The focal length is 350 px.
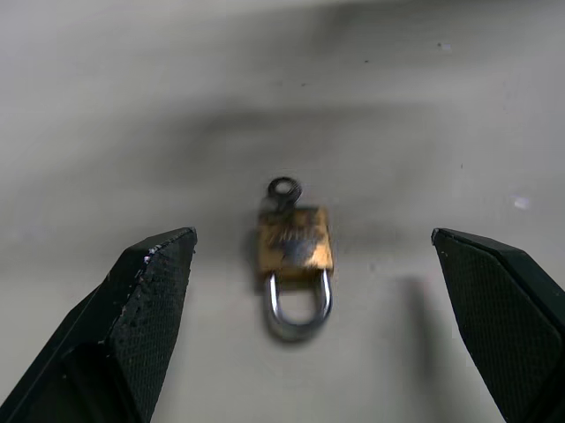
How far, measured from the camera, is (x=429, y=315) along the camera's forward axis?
0.322 feet

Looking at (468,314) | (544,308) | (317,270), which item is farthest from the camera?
(317,270)

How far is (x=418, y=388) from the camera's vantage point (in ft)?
0.287

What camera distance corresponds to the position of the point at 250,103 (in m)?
0.152

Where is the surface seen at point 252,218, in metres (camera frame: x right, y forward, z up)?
(-0.010, 0.118, -0.001)

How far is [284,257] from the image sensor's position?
0.102 metres

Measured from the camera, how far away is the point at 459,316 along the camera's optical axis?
0.305ft

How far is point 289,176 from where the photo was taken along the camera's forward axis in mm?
127

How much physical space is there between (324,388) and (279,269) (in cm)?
3.3

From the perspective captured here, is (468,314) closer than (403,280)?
Yes

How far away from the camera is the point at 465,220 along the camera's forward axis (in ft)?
0.372

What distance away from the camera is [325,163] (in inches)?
5.10

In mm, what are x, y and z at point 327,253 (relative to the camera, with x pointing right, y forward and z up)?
(13, 103, -11)

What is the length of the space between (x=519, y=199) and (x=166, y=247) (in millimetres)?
114

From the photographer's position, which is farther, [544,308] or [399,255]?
[399,255]

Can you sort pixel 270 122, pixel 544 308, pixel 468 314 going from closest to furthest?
1. pixel 544 308
2. pixel 468 314
3. pixel 270 122

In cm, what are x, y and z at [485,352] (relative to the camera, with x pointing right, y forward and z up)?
(4.5, 7.6, -3.1)

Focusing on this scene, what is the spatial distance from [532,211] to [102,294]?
0.128m

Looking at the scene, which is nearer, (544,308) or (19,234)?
(544,308)

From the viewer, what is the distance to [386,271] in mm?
106

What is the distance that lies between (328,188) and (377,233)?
0.078 ft

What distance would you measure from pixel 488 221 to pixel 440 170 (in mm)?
24

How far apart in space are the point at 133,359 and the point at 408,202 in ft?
0.310
